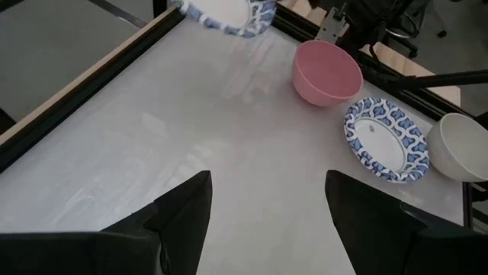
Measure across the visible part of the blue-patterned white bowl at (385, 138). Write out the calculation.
Physical size ≈ 18.3 cm
Opposite edges: (353, 105), (420, 177)
Size in pixels = √((420 − 353)² + (177 − 105)²) = 98 px
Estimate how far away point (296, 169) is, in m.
0.444
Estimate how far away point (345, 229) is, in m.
0.089
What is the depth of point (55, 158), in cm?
34.7
